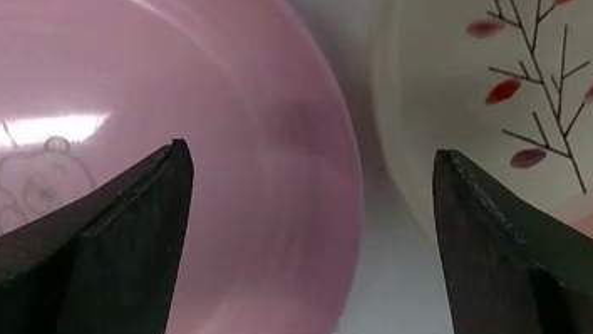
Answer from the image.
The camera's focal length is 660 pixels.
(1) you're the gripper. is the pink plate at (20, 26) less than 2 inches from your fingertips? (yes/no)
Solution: no
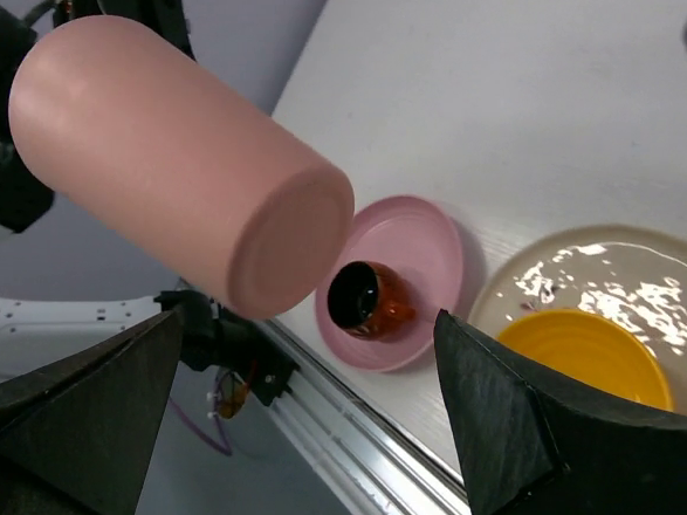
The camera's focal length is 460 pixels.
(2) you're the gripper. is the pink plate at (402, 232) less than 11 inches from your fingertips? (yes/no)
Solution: no
